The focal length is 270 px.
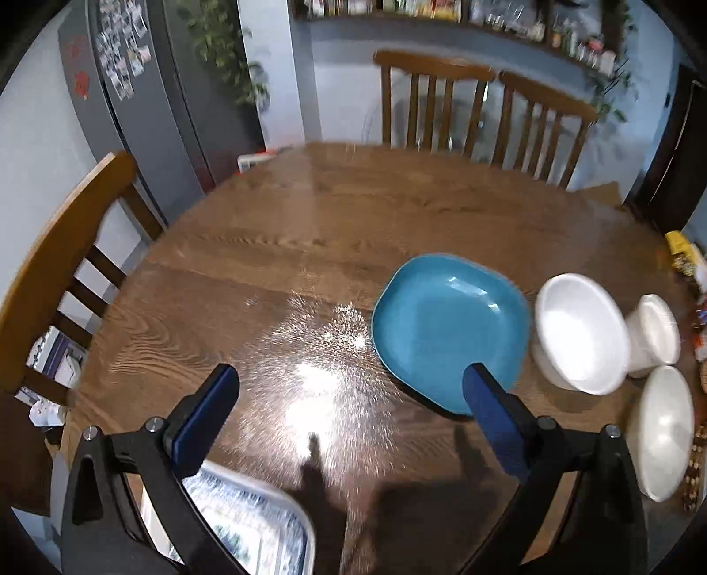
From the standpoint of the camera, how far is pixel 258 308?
243 millimetres

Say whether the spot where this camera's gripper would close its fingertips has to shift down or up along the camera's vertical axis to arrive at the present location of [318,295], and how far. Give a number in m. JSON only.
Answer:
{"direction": "up", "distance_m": 0.029}

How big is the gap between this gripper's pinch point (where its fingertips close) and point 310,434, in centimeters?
9.1

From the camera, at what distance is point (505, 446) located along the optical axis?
0.223 ft

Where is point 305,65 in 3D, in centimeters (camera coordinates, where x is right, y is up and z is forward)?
(-20.5, 93.9, 83.5)

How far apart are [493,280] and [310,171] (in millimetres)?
300

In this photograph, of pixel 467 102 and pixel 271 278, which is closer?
pixel 271 278

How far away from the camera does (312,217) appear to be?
31.4 cm

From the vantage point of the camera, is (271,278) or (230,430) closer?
(230,430)

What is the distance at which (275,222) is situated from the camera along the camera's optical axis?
314 mm

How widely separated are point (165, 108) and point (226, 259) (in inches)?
31.44

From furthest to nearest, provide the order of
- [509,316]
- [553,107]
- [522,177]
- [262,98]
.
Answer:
[262,98] > [553,107] > [522,177] > [509,316]

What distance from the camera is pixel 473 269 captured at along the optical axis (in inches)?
9.34

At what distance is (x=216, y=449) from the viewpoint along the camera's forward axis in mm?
167

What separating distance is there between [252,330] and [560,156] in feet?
4.356

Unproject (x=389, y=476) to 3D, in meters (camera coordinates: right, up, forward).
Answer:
(0.025, -0.131, 0.157)

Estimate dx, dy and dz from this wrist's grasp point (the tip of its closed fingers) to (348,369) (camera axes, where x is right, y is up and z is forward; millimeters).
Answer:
(-5, -28, 76)

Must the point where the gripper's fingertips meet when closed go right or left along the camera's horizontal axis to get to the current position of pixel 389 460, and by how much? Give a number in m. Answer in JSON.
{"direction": "right", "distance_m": 0.025}

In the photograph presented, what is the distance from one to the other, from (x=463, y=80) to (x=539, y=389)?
941mm

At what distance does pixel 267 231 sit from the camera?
30.4 centimetres

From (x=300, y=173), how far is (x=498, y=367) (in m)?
0.364

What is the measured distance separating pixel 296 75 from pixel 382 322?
1.085 m

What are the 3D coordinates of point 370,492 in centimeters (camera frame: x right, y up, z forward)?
(1.1, -14.2, 15.1)

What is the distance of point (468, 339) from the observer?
0.698ft

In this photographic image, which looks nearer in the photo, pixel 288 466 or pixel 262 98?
pixel 288 466

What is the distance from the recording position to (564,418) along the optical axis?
16.3 centimetres

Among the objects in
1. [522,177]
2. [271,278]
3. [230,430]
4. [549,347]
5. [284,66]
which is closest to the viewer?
[549,347]
